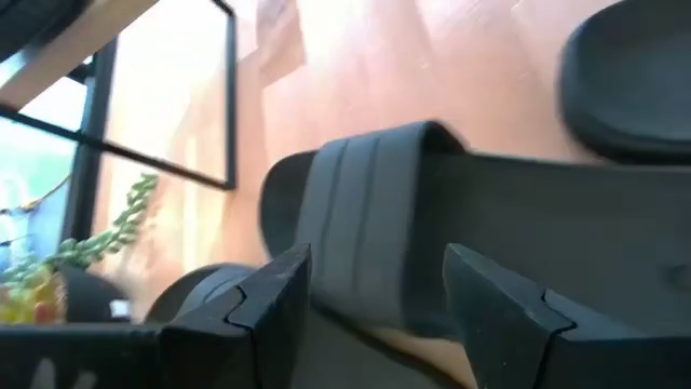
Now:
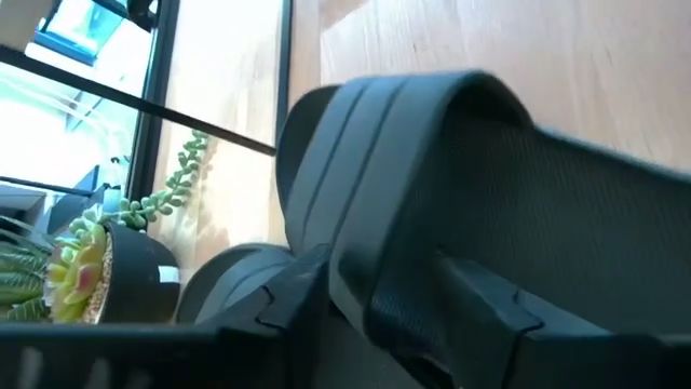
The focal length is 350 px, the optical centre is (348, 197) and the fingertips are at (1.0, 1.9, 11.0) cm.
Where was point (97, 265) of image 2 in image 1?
[51, 302]
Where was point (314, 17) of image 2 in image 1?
[256, 77]
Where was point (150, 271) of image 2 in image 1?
[105, 305]
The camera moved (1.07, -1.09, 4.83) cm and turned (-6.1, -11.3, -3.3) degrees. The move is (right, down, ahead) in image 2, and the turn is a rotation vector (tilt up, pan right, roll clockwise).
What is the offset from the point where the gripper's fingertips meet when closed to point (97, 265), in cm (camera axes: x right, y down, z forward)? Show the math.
In image 1: (51, 302)
Lens distortion: small
Without the rotation = (51, 302) rotated by (6.1, 11.3, 3.3) degrees = (155, 239)
Disparity in x = 155 - 97 = 58 px
Pixels from centre = 155 - 348 = -193 px
Depth = (focal length × move right - pixels from centre × move ahead) / disparity = (350 × 1.07 - (-193) × 4.83) / 58 = (374.5 - (-932.19)) / 58 = 1306.69 / 58 = 22.5 cm
Right of the camera ≈ -16.3 cm
Down from the camera ≈ 4.4 cm
From the fingertips = (right, down, depth) - fingertips = (-16.3, 4.4, 22.5) - (1.0, 1.9, 11.0) = (-17.3, 2.5, 11.5) cm
Between the fingers? no
